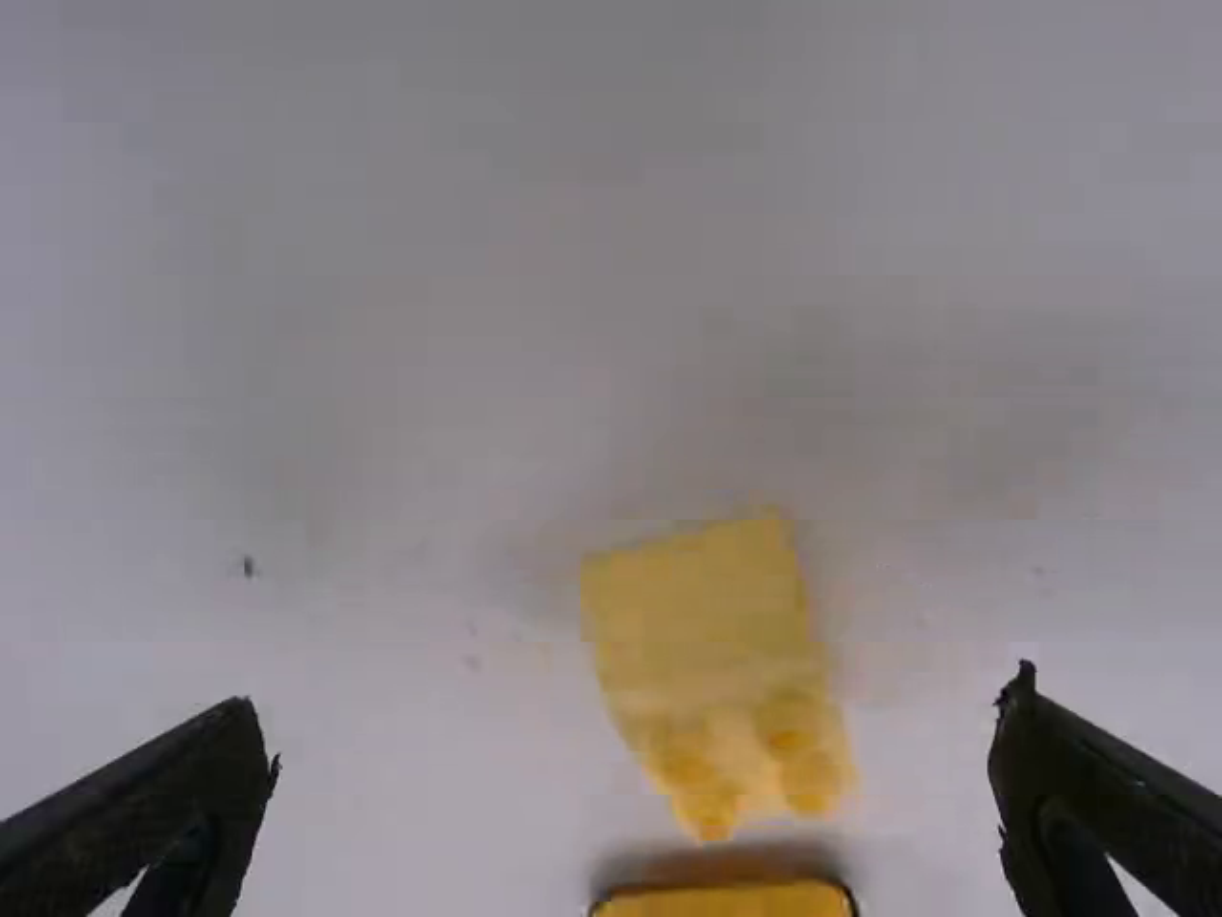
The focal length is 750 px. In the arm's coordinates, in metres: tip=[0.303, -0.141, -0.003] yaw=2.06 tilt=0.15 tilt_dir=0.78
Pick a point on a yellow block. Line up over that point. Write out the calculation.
Yellow block: at (716, 661)
Spot straight below the gripper: (625, 631)
Offset right in the picture ≈ 0.013 m
Offset up in the picture ≈ -0.001 m
Picture right, in the arm's axes = (cos(yaw), sin(yaw)) = (cos(2.06), sin(2.06)) = (-0.470, 0.883)
Picture up, in the arm's axes = (-sin(yaw), cos(yaw)) = (-0.883, -0.470)
Move = offset right · picture right + offset up · picture up = 0.013 · (-0.470, 0.883) + (-0.001) · (-0.883, -0.470) = (-0.005, 0.012) m
Goal = tip + move = (0.303, -0.141) + (-0.005, 0.012) = (0.298, -0.129) m
Length of the move = √((-0.005)² + 0.012²) = 0.013 m
Lined up before moving (within 0.02 m)? 0.013 < 0.02, so yes
